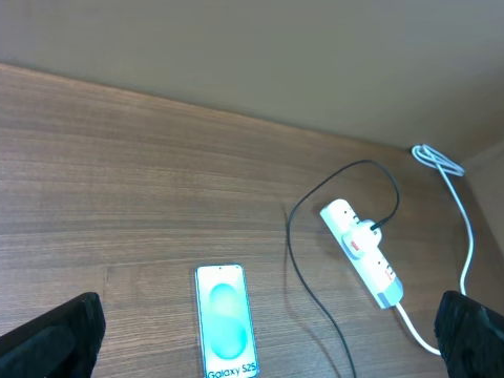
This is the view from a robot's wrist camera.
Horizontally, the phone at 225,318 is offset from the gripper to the left.
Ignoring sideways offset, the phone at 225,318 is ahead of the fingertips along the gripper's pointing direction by 10.0 inches.
